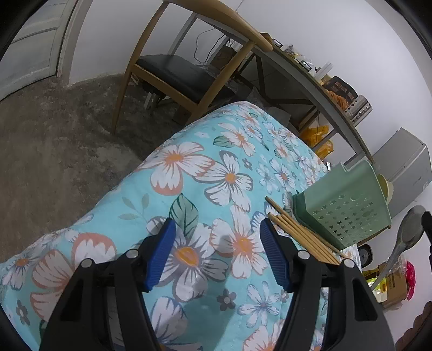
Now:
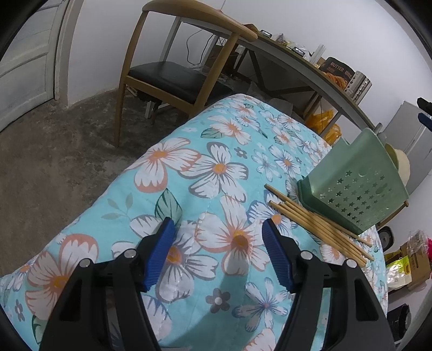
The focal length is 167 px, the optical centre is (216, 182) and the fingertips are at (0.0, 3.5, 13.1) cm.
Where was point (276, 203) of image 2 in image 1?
[273, 214]
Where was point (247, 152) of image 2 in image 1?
[252, 164]
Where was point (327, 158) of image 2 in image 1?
[324, 179]
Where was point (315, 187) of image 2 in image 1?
[309, 204]
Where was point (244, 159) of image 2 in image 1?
[250, 170]
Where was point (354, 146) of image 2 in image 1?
[351, 174]
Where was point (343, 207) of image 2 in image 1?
[331, 224]
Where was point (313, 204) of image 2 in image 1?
[305, 218]
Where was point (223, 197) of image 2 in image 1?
[233, 206]
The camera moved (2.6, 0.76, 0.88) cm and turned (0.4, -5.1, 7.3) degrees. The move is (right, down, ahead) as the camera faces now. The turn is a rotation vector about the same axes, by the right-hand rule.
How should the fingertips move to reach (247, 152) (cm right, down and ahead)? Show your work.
In image 1: (252, 164)
Lens distortion: small
Corrected for the turn = (252, 164) rotated by (-0.4, 5.1, -7.3) degrees = (265, 159)
Shift in x = 265 - 247 = 18 px
Pixels from centre = 265 - 216 = 49 px
Depth = (focal length · move right - pixels from centre · move ahead) / shift = (167 · 2.6 - 49 · 0.88) / 18 = (434.2 - 43.12) / 18 = 391.08 / 18 = 21.7 cm
Right of the camera = (x - centre x) · depth / focal length = (247 - 216) · 21.7 / 167 = 4.0 cm
Down from the camera = (y - centre y) · depth / focal length = (152 - 182) · 21.7 / 167 = -3.9 cm
Offset = (right, down, depth) - fingertips = (4.0, -3.9, 21.7) - (0.0, 3.5, 13.1) = (4.0, -7.4, 8.6) cm
Would the fingertips close on that exact spot? no
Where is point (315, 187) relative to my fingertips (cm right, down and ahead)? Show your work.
In image 1: (309, 204)
Lens distortion: noticeable, but triangulation still works here
Corrected for the turn = (309, 204) rotated by (-0.4, 5.1, -7.3) degrees = (332, 193)
Shift in x = 332 - 315 = 17 px
Pixels from centre = 332 - 216 = 116 px
Depth = (focal length · move right - pixels from centre · move ahead) / shift = (167 · 2.6 - 116 · 0.88) / 17 = (434.2 - 102.08) / 17 = 332.12 / 17 = 19.5 cm
Right of the camera ≈ 13.2 cm
Down from the camera ≈ 0.8 cm
Offset = (right, down, depth) - fingertips = (13.2, 0.8, 19.5) - (0.0, 3.5, 13.1) = (13.2, -2.7, 6.4) cm
Would the fingertips close on that exact spot? no
